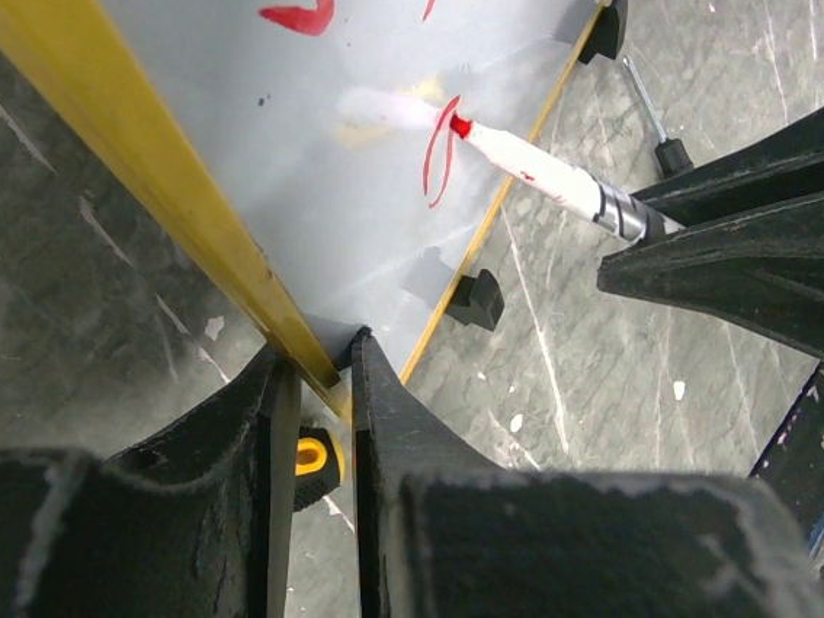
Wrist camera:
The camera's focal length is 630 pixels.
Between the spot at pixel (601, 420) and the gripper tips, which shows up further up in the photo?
the gripper tips
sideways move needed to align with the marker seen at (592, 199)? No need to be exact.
right 6 cm
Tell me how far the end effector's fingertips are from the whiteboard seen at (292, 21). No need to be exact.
roughly 9 cm
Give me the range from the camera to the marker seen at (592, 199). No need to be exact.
roughly 14 cm
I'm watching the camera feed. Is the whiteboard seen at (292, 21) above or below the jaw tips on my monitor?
above
